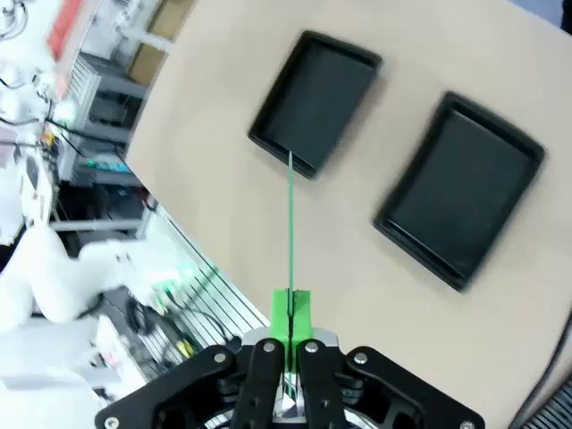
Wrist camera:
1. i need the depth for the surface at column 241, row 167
51.9cm
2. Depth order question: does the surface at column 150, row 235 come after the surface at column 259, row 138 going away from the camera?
yep
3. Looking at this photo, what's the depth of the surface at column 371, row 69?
39.2cm
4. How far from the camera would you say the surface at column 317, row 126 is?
44.2cm
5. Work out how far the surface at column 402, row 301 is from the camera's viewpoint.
37.8cm
